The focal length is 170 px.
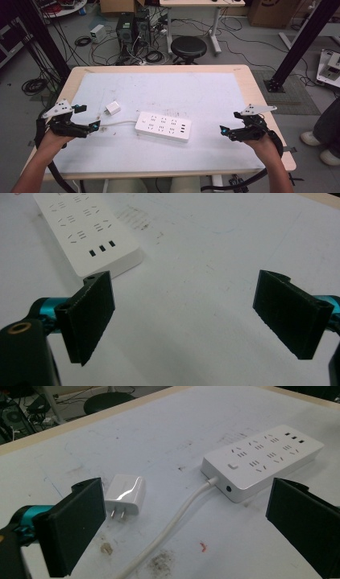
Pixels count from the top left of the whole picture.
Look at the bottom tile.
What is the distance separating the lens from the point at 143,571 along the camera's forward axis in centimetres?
18.7

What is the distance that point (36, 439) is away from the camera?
1.179ft

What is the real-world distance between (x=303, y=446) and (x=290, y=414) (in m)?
0.207

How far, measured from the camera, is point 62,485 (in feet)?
0.882

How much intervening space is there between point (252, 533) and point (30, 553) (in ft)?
0.876

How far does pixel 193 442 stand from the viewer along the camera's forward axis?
35.4cm

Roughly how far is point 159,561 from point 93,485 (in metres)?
0.142

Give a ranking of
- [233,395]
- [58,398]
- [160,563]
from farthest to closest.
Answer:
1. [58,398]
2. [233,395]
3. [160,563]

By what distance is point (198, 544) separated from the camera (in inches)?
8.22

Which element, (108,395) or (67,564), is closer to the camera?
(67,564)

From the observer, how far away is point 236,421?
0.417m

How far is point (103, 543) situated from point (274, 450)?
30.0cm

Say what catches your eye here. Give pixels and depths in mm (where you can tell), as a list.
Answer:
- cable (173, 522)
- charger (126, 494): 225 mm

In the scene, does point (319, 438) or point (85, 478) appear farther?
point (319, 438)

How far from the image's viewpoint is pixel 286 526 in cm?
8.3

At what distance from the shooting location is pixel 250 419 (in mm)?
427

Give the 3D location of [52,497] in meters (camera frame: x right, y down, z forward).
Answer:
(-0.173, 0.022, 0.252)

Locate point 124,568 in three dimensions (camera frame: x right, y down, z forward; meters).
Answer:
(-0.049, 0.093, 0.187)
